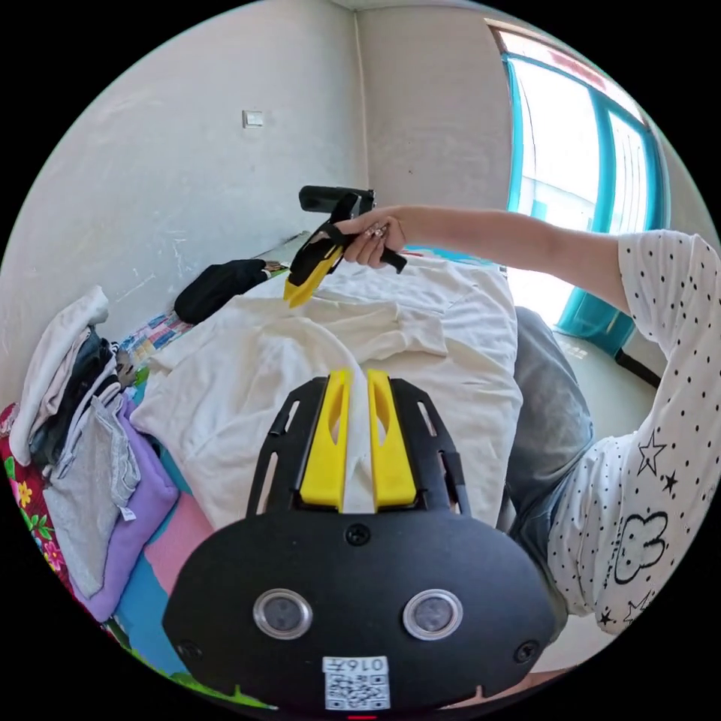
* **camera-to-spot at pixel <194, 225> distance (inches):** 21.7
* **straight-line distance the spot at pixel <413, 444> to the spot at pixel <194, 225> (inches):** 39.5
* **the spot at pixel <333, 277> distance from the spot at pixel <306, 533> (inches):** 22.5
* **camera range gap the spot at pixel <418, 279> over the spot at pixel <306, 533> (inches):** 17.2
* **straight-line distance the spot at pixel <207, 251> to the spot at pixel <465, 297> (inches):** 37.3
